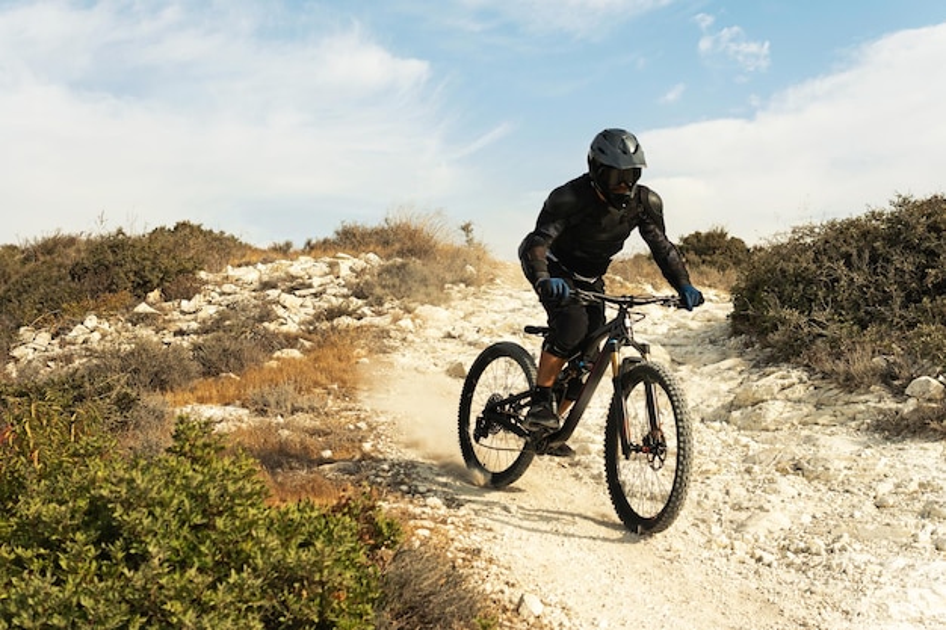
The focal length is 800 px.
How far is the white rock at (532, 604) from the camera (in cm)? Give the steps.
Opposite edges: (516, 607), (544, 607)
True size ≈ 14.4 cm
Apparent size = 544 − 516 = 28 px
Distance = focal length × true size / apparent size = 800 × 14.4 / 28 = 411.4 cm
